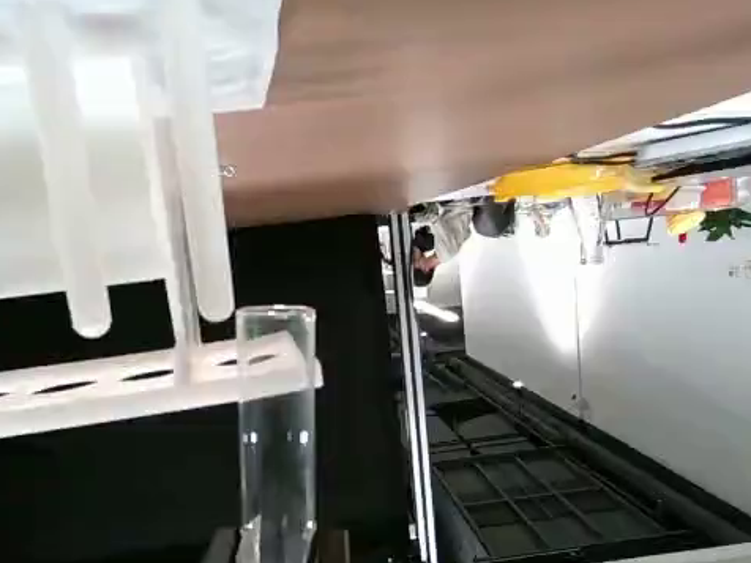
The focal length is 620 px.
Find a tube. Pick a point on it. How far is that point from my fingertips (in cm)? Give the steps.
Where the fingertips would meet: pixel (282, 560), depth: about 15.6 cm
Tube: pixel (275, 425), depth: about 13.7 cm
Forward = object depth - fingertip depth = 13.7 - 15.6 = -1.9 cm
Right of the fingertips: about -0.1 cm
Down from the fingertips: about -3.7 cm
Straight-line distance = sqrt(forward^2 + right^2 + down^2) = sqrt((-1.9)^2 + (-0.1)^2 + (-3.7)^2) = 4.2 cm
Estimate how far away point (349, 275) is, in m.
1.406
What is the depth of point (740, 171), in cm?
64.7
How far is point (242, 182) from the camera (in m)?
0.513
